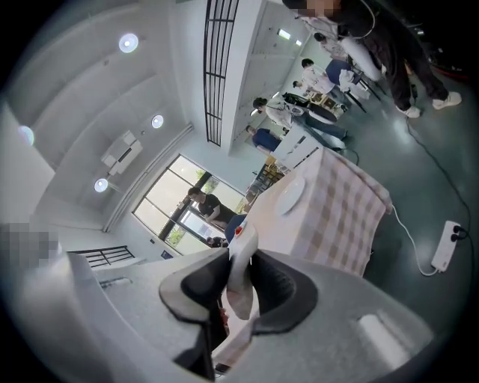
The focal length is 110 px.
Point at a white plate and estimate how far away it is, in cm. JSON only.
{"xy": [290, 196], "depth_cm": 34.8}
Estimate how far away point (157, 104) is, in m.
2.829
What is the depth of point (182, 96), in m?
3.206
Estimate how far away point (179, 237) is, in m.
3.796
